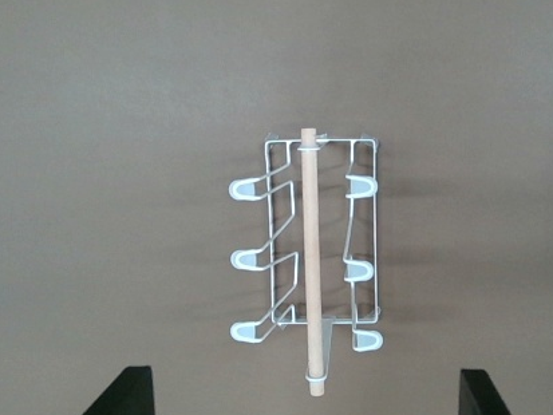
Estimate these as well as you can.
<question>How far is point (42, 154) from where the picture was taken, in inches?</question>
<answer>Around 26.9 inches.</answer>
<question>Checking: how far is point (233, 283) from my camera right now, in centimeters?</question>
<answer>67.1 centimeters from the camera.</answer>
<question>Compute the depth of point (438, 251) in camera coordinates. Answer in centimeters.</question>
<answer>Around 62.4 centimeters.</answer>
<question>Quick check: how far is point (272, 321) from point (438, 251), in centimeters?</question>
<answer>It comes to 22.6 centimeters.</answer>
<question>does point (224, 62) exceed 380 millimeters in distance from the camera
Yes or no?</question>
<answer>Yes.</answer>
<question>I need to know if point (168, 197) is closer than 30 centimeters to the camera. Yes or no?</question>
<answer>No.</answer>
